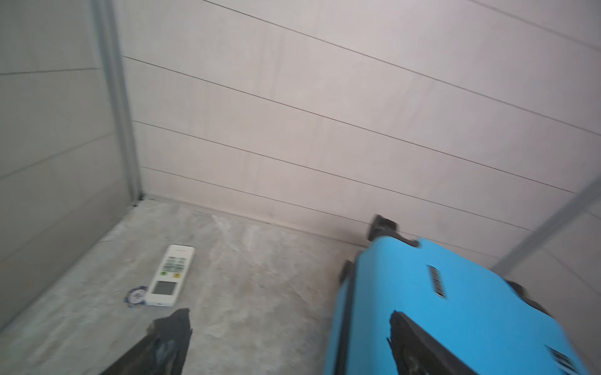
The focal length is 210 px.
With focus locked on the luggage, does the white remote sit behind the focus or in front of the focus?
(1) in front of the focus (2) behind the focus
(2) behind the focus
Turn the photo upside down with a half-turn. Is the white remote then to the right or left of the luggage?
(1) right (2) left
(1) right
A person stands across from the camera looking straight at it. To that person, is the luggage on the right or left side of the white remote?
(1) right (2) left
(2) left
